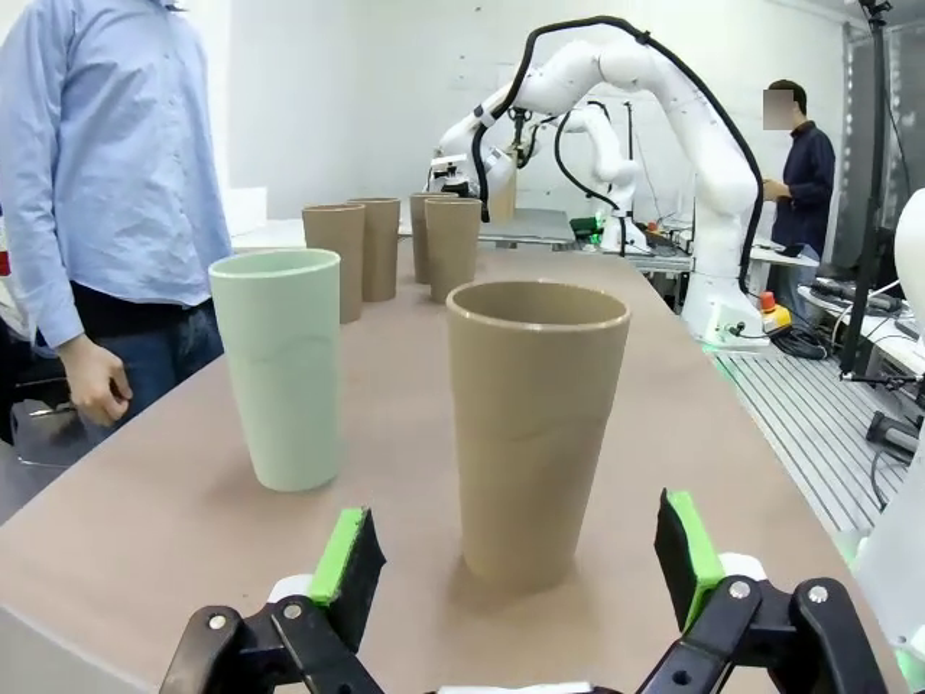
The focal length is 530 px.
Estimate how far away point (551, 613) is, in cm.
25.9
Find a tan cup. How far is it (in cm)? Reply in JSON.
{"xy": [535, 346], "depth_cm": 21.2}
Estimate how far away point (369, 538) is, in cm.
12.4
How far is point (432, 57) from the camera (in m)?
3.254
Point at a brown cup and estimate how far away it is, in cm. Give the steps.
Location: (454, 220)
Edge pixels: (428, 250), (476, 250)
Size in pixels = 476 - 428 = 48 px
Actual size ≈ 7.3 cm
Depth = focal length × actual size / size in pixels = 530 × 7.3 / 48 = 80.6 cm
